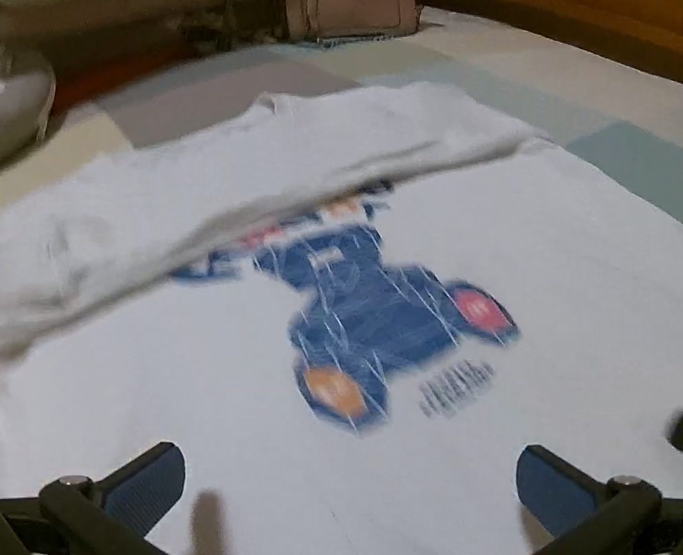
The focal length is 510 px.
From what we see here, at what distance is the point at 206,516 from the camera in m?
0.152

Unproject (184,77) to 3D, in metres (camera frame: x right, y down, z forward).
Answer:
(-0.186, -0.241, 0.558)

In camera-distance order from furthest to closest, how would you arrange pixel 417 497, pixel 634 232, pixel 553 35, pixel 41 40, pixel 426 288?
1. pixel 553 35
2. pixel 41 40
3. pixel 634 232
4. pixel 426 288
5. pixel 417 497

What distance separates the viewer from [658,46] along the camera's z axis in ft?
2.019

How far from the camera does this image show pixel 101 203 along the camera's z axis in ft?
1.032

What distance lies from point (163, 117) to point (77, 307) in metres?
0.280

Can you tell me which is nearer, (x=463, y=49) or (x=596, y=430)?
(x=596, y=430)

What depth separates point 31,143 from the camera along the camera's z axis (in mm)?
442

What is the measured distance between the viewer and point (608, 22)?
0.670 metres

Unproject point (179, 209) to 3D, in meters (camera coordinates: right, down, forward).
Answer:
(-0.098, -0.042, 0.297)

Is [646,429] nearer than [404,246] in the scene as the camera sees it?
Yes

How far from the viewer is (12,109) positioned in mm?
402

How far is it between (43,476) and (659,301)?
297mm

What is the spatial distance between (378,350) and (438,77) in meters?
0.419

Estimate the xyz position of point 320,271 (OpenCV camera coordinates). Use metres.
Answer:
(-0.010, -0.003, 0.253)

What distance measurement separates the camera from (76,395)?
7.63 inches

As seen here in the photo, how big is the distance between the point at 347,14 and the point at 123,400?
66.1 cm

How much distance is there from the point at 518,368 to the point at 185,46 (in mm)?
627

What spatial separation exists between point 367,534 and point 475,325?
0.108m

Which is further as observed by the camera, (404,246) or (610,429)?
(404,246)

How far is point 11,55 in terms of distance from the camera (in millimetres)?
480

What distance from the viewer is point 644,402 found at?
0.599ft

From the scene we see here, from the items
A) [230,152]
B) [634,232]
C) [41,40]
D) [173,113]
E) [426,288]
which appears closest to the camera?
[426,288]
